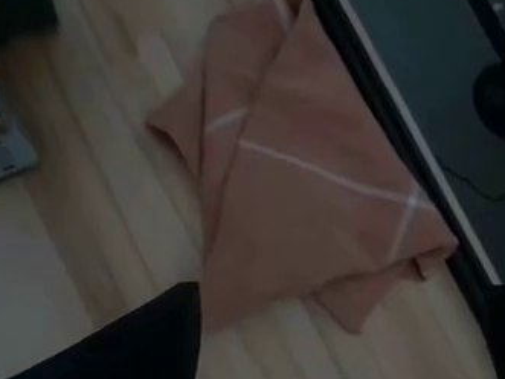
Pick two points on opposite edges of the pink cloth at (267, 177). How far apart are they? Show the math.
True size ≈ 24.7 cm
Opposite edges: (200, 66), (359, 329)
Apparent size = √((359 − 200)² + (329 − 66)²) = 307 px
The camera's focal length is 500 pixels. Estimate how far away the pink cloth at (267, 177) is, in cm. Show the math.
Depth = focal length × true size / apparent size = 500 × 24.7 / 307 = 40.2 cm
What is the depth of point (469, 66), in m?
1.535
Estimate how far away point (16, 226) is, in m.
0.351
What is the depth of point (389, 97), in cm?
43.2
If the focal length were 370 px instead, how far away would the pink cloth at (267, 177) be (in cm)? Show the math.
Depth = focal length × true size / apparent size = 370 × 24.7 / 307 = 29.8 cm
